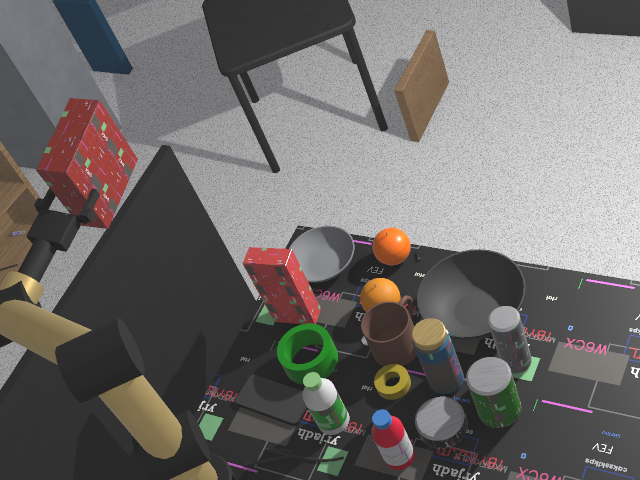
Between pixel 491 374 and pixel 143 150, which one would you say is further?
pixel 143 150

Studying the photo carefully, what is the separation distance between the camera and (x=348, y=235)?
7.365 feet

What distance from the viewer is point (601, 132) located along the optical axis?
11.302ft

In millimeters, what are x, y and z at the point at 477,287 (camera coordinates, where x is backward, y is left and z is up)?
(-2103, -291, -88)

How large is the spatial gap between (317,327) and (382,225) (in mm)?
1395

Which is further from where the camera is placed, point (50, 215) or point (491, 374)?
point (50, 215)

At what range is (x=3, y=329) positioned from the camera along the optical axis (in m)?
1.918

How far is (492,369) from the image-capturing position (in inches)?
72.99

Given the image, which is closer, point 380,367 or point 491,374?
point 491,374

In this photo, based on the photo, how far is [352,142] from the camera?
3.738m

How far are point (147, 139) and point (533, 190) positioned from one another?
143.9cm

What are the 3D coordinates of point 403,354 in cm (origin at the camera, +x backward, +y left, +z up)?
(-202.3, -14.8, -20.3)

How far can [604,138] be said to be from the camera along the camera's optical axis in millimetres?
3426

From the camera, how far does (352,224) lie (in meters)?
3.502

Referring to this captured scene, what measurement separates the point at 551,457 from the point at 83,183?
3.122 feet

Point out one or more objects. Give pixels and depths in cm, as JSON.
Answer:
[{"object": "can", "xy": [494, 392], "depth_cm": 182.8}, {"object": "mug", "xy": [389, 327], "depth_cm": 209.7}]

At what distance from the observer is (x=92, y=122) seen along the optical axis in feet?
6.804

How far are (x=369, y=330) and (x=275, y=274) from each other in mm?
198
